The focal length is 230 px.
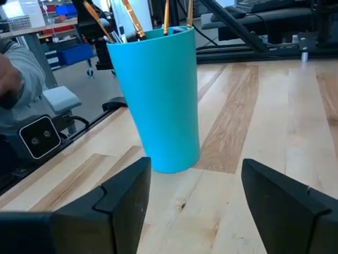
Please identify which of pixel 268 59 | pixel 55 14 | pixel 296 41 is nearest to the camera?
pixel 268 59

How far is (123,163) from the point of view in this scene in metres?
0.26

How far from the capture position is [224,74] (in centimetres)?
48.7

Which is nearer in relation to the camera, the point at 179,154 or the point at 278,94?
the point at 179,154

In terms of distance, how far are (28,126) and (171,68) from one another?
0.19 m

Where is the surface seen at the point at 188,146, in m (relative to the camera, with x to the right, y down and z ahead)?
(0.019, 0.020, 0.226)

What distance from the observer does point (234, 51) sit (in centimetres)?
57.9

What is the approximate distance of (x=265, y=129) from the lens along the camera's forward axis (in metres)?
0.27

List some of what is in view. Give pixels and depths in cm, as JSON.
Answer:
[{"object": "cup", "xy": [160, 99], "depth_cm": 19.3}]

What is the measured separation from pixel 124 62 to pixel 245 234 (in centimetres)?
15.4

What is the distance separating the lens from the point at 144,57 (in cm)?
17.2

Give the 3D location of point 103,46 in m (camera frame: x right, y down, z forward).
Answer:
(-0.195, -0.240, 0.693)

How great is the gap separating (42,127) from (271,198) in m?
0.28

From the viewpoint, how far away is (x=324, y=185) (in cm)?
18.2

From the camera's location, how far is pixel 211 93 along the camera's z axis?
0.41 metres

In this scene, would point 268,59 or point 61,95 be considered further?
point 61,95

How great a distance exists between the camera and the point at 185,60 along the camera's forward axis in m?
0.19

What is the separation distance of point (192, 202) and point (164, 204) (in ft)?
0.08
